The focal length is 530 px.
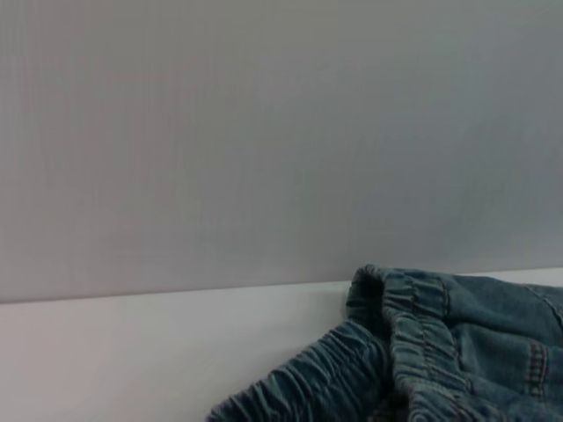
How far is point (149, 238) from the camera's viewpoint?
1.044 feet

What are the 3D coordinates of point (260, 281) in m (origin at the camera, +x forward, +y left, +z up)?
(0.358, 0.010, -0.046)

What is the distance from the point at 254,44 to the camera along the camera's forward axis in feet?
0.870

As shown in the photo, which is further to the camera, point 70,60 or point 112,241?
point 112,241

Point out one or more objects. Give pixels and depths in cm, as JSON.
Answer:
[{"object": "plain grey wall", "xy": [264, 132], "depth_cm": 29.5}]

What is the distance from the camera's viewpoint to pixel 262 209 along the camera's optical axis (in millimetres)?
325

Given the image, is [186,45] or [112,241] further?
[112,241]

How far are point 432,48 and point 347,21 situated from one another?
5.2 cm

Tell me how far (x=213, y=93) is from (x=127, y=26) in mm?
51

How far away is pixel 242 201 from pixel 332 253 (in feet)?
0.257

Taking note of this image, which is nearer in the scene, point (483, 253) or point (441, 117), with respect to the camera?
point (441, 117)

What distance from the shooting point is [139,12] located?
0.804 ft

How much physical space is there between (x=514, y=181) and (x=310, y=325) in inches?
6.55

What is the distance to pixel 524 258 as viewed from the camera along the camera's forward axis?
0.407 meters

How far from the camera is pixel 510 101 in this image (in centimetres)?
32.0

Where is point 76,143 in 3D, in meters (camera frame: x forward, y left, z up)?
(0.275, 0.101, 0.036)

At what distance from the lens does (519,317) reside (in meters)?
0.313

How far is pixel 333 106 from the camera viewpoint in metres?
0.295
